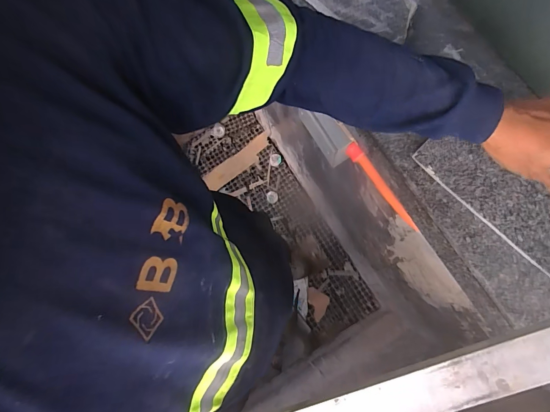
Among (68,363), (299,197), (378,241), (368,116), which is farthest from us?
(299,197)

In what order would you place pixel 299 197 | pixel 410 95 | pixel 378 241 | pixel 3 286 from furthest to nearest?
pixel 299 197 → pixel 378 241 → pixel 410 95 → pixel 3 286

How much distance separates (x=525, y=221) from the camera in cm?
34.3

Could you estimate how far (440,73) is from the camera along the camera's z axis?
0.314 m

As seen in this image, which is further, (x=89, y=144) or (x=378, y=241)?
(x=378, y=241)

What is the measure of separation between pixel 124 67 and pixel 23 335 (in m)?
0.155

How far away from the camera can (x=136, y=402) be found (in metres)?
0.236

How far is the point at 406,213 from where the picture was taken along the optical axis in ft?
1.516

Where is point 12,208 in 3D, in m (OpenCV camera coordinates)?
(-0.121, 0.001, 0.164)

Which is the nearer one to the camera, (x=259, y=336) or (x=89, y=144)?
(x=89, y=144)

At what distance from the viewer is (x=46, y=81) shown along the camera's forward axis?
0.573 ft

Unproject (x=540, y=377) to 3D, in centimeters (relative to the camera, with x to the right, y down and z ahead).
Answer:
(21.1, 13.6, 24.2)

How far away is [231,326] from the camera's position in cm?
31.1

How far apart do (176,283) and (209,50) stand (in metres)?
0.176

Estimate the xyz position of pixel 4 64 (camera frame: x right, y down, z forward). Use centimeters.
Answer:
(-12.1, -6.4, 16.0)

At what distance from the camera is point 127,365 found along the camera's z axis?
22.1cm

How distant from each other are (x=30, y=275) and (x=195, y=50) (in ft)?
0.575

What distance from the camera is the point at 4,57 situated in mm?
159

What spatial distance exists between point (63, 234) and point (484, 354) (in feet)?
1.031

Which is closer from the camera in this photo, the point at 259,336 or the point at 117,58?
the point at 117,58

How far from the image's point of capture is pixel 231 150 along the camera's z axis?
1.684 m

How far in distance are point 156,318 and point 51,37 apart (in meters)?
0.177

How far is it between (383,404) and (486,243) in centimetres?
22.1
